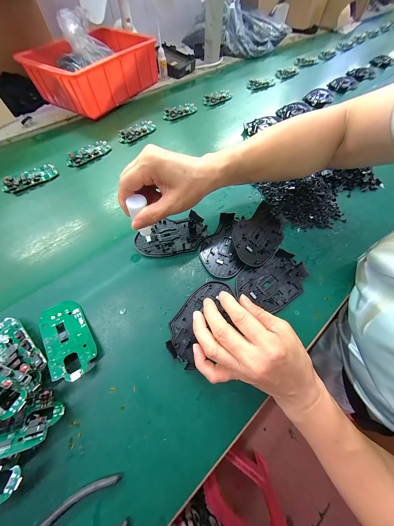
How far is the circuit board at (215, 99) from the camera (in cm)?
50.0
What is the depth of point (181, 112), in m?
0.456
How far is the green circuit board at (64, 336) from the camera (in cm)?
20.8
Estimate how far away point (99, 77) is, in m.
0.416
